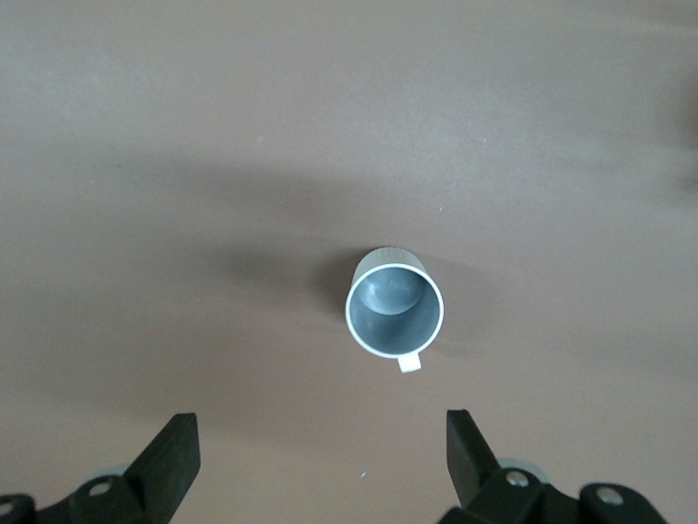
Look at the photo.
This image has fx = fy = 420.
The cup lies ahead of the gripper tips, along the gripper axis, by 27.4 centimeters.
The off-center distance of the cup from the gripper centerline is 5.7 centimeters right.
